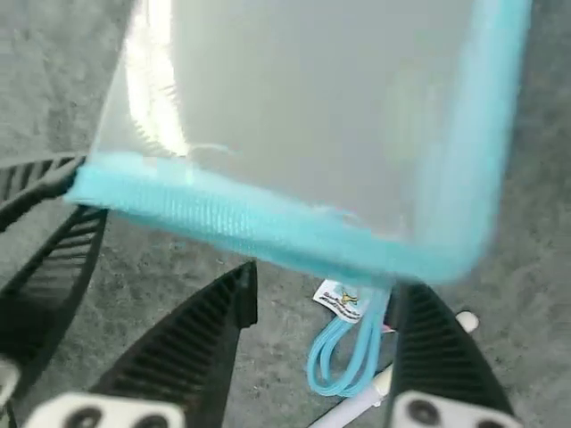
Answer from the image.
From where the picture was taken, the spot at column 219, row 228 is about 0.13m away.
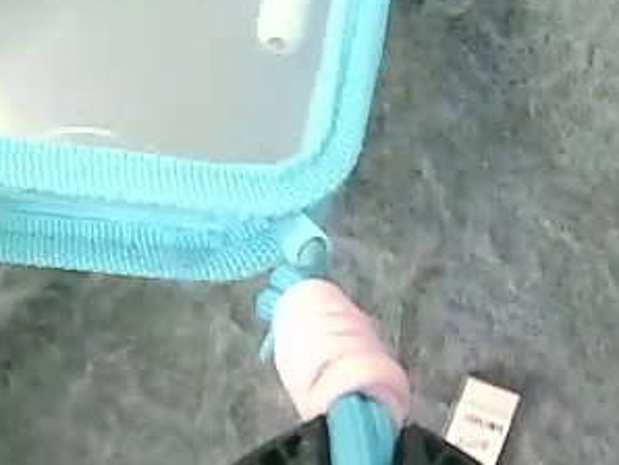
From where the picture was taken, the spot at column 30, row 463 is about 0.28m away.
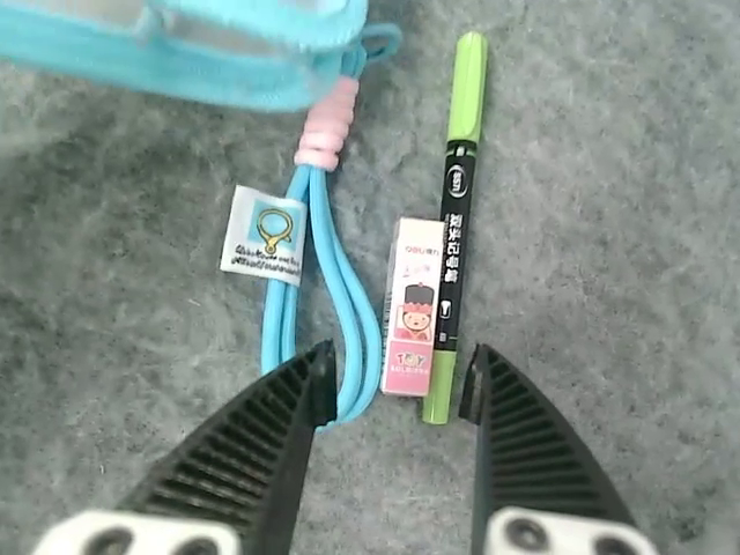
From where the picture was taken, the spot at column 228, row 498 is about 0.08m away.
